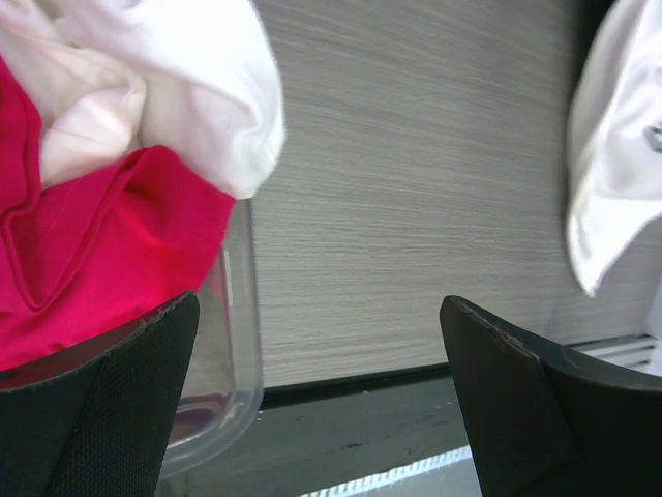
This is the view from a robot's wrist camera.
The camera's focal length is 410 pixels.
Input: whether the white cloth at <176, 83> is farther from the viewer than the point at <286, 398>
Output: Nope.
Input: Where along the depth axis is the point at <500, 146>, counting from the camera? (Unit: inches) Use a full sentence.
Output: The range from the camera to the point at <500, 146> is 15.2 in.
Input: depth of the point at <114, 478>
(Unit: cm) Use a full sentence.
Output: From the viewpoint of this photo, the point at <114, 478> is 8.9 cm away.
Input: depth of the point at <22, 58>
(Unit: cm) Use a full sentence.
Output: The point at <22, 58> is at a depth of 16.7 cm.
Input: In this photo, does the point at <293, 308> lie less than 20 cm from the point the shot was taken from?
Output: Nope.
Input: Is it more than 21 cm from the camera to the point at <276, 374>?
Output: Yep.
